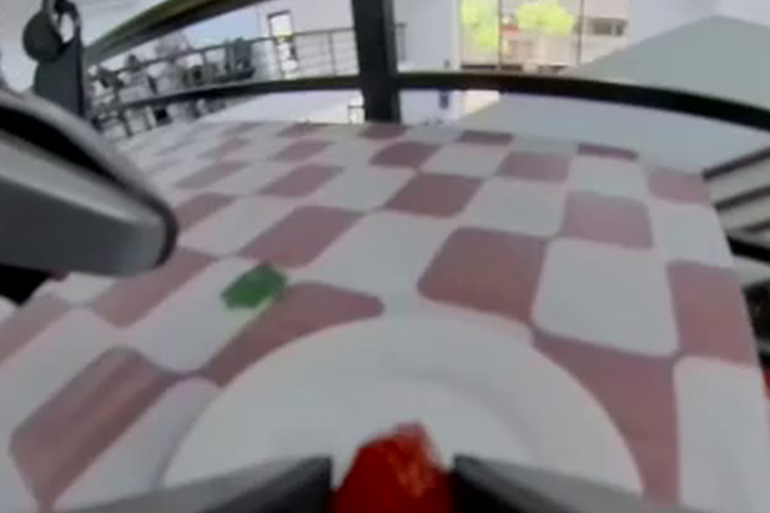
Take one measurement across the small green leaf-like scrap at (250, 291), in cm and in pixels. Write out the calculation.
Real size: about 4.2 cm
Edge pixels: (228, 306), (280, 271)
Size in pixels = sqrt((280 - 228)^2 + (306 - 271)^2) = 63 px
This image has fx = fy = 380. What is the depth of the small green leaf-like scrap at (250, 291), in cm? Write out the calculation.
Distance = focal length * real size / size in pixels = 380 * 4.2 / 63 = 25.3 cm
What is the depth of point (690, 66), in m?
1.332
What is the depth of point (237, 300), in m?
0.238
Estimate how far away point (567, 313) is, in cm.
20.4
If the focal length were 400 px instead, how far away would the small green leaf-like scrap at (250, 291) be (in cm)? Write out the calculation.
Distance = focal length * real size / size in pixels = 400 * 4.2 / 63 = 26.7 cm
